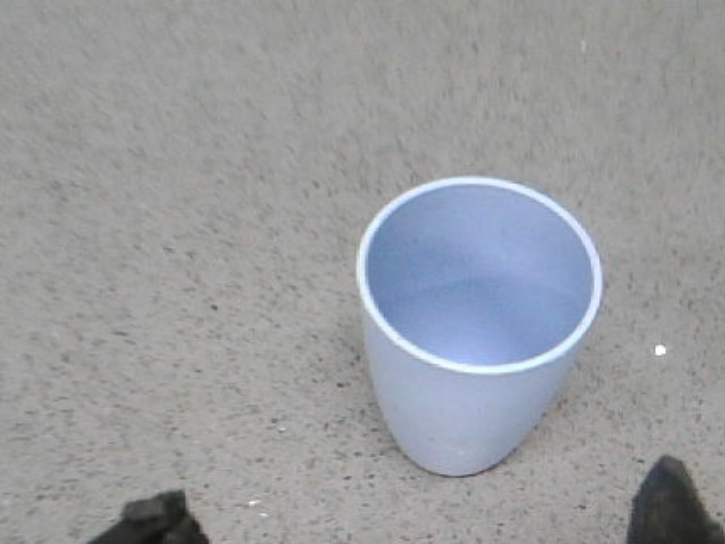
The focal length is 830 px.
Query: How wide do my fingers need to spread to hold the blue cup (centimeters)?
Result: Around 7.3 cm, I'd say.
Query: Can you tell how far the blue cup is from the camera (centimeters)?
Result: 31.8 cm or so.
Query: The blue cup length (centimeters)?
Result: Estimated 10.9 cm.
